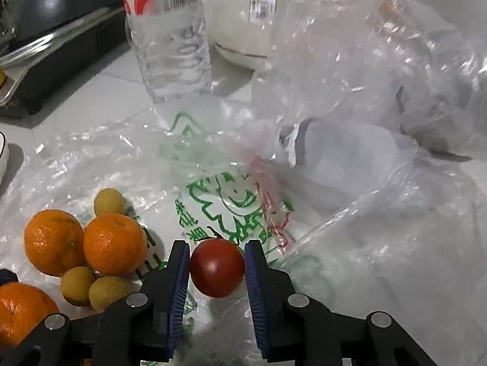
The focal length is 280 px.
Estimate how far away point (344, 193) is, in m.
0.130
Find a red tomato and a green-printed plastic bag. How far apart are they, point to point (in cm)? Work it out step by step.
Red tomato: at (216, 273), depth ≈ 10.9 cm
Green-printed plastic bag: at (220, 196), depth ≈ 19.4 cm
Offset across the image ≈ 2.6 cm
Depth offset = 19.4 − 10.9 = 8.5 cm
Total distance = √(offset across the image² + depth offset²) = √(2.6² + 8.5²) = 8.9 cm
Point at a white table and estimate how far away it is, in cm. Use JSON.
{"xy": [77, 107], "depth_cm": 32.5}
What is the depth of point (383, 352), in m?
0.051
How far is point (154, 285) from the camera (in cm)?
8.7
